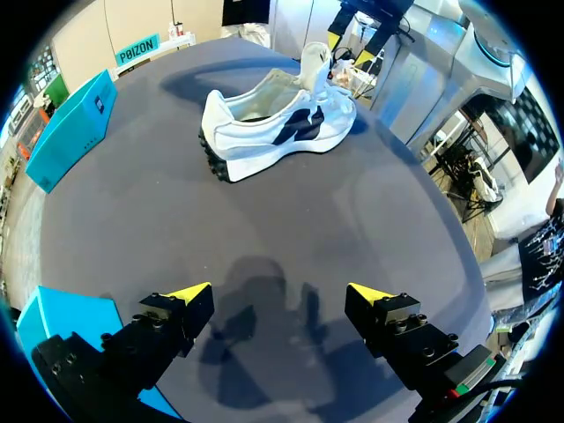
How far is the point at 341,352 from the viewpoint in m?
0.181

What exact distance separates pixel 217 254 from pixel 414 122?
31.55 inches

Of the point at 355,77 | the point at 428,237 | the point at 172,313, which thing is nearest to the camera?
the point at 172,313

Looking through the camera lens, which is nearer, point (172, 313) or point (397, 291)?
point (172, 313)

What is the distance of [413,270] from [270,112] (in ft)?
1.129

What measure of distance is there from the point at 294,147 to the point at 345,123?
0.330 ft

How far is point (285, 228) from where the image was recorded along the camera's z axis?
0.241m

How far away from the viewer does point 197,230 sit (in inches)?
9.01

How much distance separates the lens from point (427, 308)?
207 mm

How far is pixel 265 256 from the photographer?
0.225 meters

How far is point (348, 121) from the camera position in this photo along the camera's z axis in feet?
0.912

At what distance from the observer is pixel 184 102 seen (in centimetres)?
34.0

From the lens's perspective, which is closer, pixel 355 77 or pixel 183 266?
pixel 183 266

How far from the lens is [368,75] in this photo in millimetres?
1673

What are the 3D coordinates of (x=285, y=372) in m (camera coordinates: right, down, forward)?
(0.006, 0.190, 0.167)

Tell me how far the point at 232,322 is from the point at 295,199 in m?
0.181

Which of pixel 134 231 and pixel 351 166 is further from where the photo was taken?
pixel 351 166

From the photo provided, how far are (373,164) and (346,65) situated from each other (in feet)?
7.449

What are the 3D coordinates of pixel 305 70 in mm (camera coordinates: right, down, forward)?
(37, -213, 211)

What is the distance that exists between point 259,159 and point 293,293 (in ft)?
0.611

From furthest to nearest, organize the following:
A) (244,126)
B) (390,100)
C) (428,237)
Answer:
(390,100) > (428,237) > (244,126)

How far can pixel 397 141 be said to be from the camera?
348 millimetres

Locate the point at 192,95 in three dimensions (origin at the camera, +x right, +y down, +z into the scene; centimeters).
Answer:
(-21.8, -29.9, 35.4)
